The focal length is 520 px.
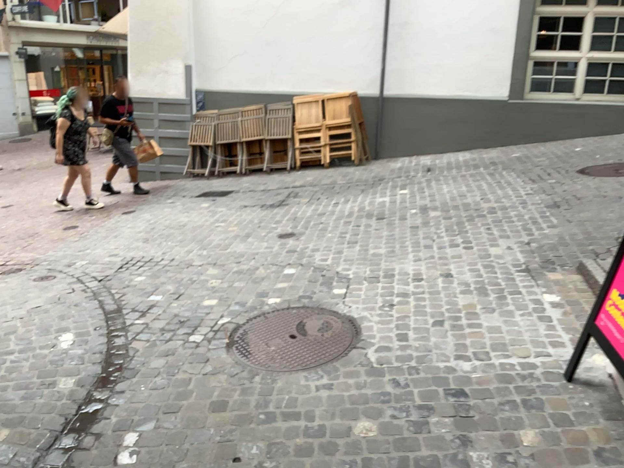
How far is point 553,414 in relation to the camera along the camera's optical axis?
2119mm

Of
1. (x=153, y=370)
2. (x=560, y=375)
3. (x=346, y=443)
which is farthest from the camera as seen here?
(x=153, y=370)

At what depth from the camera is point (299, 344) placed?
111 inches

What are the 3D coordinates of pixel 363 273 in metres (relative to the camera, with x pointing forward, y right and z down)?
(3.66, 0.39, 0.27)

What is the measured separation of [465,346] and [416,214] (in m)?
2.24

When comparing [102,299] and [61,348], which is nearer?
[61,348]

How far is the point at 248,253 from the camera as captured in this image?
4.32 meters

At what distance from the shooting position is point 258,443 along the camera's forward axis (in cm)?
209

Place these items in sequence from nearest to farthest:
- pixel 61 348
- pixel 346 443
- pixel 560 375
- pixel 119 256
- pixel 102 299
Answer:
pixel 346 443 < pixel 560 375 < pixel 61 348 < pixel 102 299 < pixel 119 256

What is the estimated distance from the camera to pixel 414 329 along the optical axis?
2852 mm

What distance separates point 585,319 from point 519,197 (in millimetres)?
2219

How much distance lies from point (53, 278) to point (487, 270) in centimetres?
322

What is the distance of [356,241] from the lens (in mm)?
4305

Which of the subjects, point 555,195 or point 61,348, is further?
point 555,195

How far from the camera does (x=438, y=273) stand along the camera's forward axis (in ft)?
11.6

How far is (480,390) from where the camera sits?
2299mm

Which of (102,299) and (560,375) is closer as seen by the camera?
(560,375)

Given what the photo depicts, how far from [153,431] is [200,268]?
197cm

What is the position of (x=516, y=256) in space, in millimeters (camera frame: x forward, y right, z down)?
(3668, 1470, 152)

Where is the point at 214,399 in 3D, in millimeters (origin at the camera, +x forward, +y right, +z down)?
(2395, -422, 757)

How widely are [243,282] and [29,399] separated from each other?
1611 mm

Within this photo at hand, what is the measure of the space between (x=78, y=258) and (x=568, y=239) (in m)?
3.97

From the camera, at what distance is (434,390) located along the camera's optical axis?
2.33m
